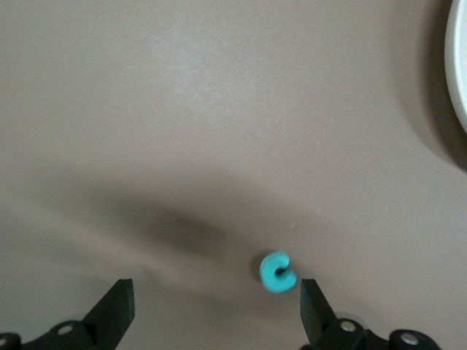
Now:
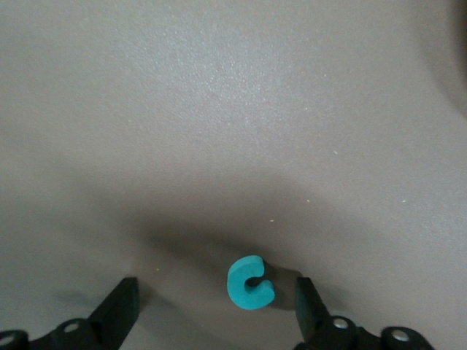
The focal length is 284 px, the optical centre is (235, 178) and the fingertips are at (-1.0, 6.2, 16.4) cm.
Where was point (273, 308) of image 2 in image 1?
[293, 290]
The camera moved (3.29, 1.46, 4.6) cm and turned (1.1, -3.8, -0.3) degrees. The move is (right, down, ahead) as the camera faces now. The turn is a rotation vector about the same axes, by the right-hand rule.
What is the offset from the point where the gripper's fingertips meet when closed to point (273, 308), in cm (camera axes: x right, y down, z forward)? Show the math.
Match in image 1: (293, 290)
Lens distortion: small
With the camera's turn undone = (293, 290) rotated by (-1.1, 3.8, 0.3) degrees = (313, 299)
Disparity in x = 313 - 273 = 40 px
Pixels from centre = 313 - 235 = 78 px
Depth = (focal length * move right - pixels from centre * move ahead) / disparity = (284 * 3.29 - 78 * 4.6) / 40 = (934.36 - 358.8) / 40 = 575.56 / 40 = 14.4 cm
Right of the camera = (x - centre x) * depth / focal length = (273 - 235) * 14.4 / 284 = 1.9 cm
Down from the camera = (y - centre y) * depth / focal length = (308 - 178) * 14.4 / 284 = 6.6 cm
Offset = (right, down, depth) - fingertips = (1.9, 6.6, 14.4) - (-1.0, 6.2, 16.4) = (2.9, 0.4, -2.0) cm
Would the fingertips close on that exact spot? maybe
